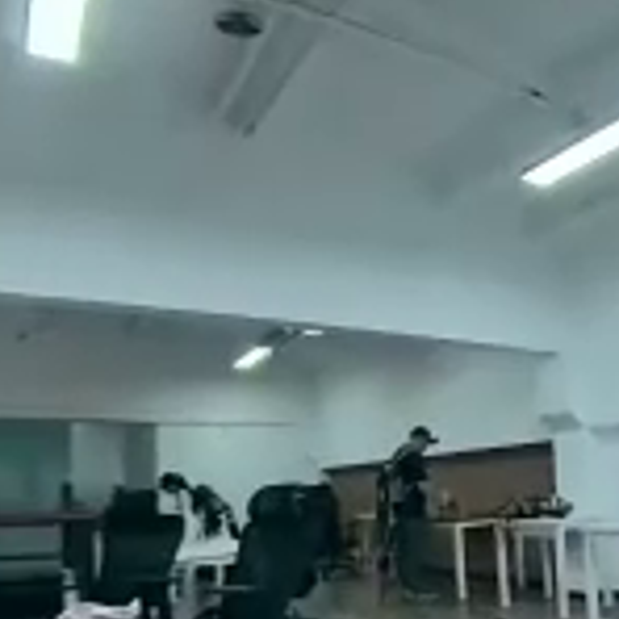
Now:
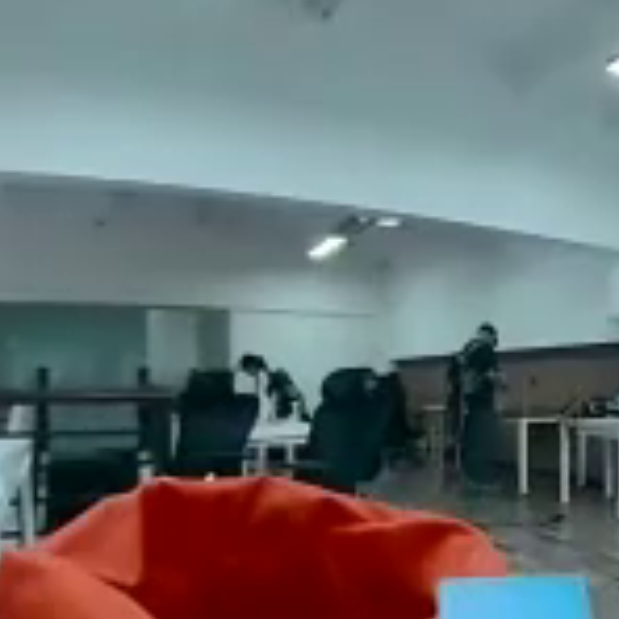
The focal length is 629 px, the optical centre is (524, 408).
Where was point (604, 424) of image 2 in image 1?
[539, 524]
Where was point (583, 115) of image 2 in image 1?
[500, 223]
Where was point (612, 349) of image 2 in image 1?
[543, 448]
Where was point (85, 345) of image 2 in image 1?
[6, 459]
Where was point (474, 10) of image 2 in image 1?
[392, 124]
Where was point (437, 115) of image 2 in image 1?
[358, 227]
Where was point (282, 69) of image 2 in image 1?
[204, 184]
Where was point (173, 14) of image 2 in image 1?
[96, 130]
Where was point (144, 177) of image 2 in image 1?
[66, 293]
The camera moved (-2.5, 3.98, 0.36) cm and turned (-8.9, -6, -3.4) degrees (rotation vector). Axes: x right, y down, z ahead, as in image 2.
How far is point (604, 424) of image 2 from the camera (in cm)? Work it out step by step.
In image 1: (539, 524)
Lens distortion: small
With the camera's turn undone = (539, 524) rotated by (8.9, 6, 3.4) degrees = (601, 428)
Shift in y = 428 - 424 = 4 px, too small to triangulate
Estimated depth ≈ 486.4 cm
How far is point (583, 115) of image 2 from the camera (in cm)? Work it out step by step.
In image 1: (500, 223)
Lens distortion: too large to triangulate
Estimated depth ≈ 464.3 cm
